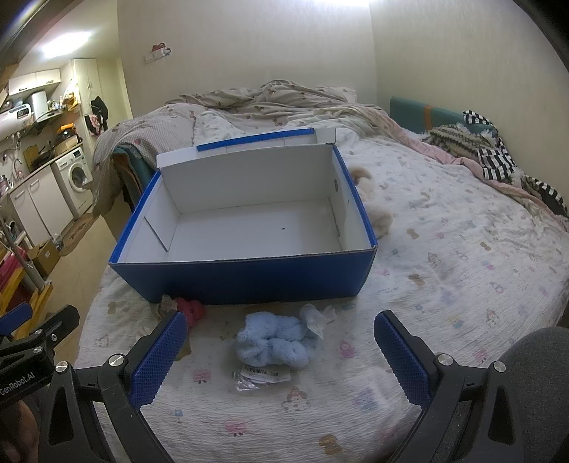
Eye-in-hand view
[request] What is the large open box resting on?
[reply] The open box is resting on a bed covered with a patterned sheet.
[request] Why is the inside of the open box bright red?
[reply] It isn't red; it's white.
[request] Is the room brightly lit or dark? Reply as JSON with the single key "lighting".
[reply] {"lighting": "brightly lit"}
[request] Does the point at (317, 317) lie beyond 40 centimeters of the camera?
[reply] no
